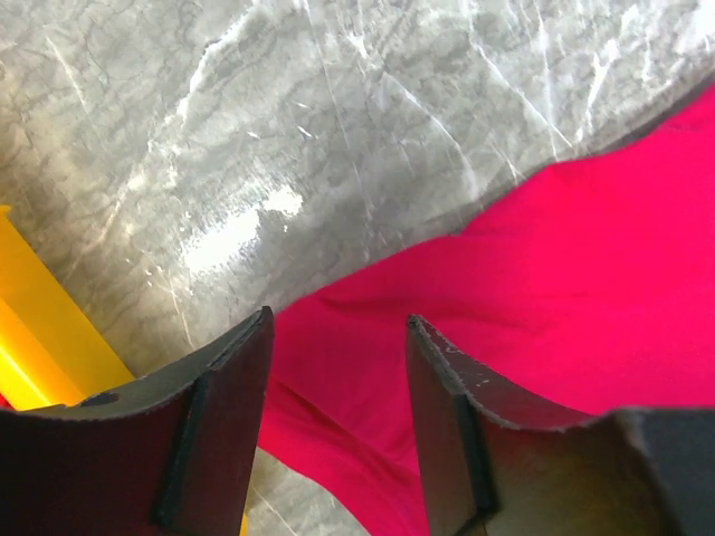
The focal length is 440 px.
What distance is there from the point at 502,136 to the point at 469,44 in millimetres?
40

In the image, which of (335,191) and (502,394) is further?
(335,191)

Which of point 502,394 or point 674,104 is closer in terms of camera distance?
point 502,394

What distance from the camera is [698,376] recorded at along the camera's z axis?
0.684ft

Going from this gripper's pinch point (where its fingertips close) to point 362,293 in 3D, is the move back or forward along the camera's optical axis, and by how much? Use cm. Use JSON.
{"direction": "forward", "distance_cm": 3.9}

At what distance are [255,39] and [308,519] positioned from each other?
0.218 m

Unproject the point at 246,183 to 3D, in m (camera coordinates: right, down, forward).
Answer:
(-0.045, -0.036, 0.181)

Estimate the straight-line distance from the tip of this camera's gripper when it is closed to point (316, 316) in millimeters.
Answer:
41

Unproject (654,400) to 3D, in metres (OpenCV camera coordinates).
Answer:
(0.143, 0.062, 0.207)

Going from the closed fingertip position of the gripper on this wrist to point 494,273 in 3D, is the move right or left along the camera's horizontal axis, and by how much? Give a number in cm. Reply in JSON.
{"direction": "right", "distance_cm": 6.5}

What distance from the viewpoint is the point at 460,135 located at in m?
0.184

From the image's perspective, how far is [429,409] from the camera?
0.104 meters

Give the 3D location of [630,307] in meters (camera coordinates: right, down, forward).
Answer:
(0.126, 0.017, 0.199)

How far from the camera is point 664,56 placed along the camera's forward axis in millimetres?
183

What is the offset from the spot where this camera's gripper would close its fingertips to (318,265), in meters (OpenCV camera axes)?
(-0.010, -0.020, 0.040)

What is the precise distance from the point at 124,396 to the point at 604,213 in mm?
192

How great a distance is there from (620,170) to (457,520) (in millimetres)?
164

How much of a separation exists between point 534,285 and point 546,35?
105 millimetres

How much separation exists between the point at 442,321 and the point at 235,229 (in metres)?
0.097

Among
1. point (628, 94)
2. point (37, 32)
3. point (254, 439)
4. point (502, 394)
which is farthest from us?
point (628, 94)

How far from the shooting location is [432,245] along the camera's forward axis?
0.185 meters

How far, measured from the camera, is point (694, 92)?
0.613 ft

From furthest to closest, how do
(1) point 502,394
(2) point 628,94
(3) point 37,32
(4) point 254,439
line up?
1. (2) point 628,94
2. (3) point 37,32
3. (4) point 254,439
4. (1) point 502,394

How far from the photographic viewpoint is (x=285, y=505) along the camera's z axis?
211 millimetres

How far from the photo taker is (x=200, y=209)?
0.182 meters

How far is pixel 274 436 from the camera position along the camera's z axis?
19.4 cm

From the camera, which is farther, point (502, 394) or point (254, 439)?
point (254, 439)
